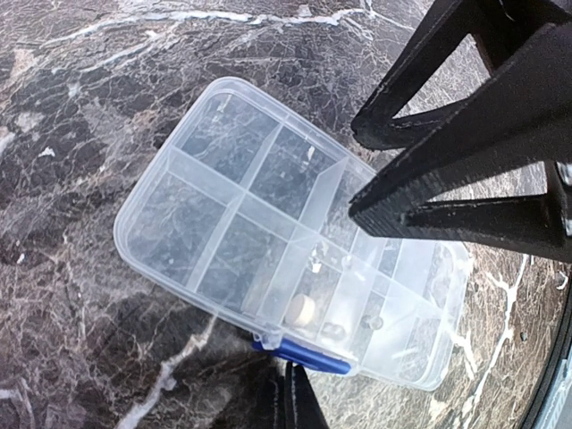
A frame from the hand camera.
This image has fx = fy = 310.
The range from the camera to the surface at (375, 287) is 0.118 metres.
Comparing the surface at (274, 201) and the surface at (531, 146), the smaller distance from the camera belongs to the surface at (531, 146).
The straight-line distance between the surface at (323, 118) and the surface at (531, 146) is 0.095 metres.
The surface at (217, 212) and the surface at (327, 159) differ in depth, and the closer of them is the surface at (217, 212).
